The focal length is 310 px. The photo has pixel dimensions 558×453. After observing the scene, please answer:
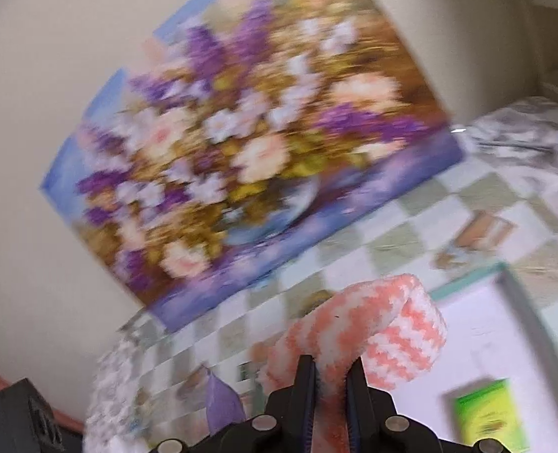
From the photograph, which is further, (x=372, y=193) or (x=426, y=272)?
(x=372, y=193)

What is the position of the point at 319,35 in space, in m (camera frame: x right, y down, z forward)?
(0.038, -0.237, 0.322)

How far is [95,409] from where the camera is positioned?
24.01 inches

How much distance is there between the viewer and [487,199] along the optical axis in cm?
29.5

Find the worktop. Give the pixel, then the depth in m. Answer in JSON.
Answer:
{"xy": [494, 192], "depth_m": 0.295}

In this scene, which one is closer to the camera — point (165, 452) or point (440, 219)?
point (165, 452)

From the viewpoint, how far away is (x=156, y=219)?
1.461 ft

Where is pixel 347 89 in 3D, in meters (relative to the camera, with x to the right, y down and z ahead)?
(0.077, -0.173, 0.347)

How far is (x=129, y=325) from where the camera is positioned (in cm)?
61.4

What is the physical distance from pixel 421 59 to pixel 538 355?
1.369 feet

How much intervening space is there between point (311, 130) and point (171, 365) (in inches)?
17.56

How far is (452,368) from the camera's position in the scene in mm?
212

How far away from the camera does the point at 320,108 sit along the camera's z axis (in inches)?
14.20

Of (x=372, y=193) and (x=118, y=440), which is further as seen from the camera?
(x=118, y=440)

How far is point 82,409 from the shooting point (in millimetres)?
1057

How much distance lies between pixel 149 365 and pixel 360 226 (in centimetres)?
48.9

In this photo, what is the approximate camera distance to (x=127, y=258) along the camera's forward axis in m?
0.481

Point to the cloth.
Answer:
(370,331)

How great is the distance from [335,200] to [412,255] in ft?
0.432
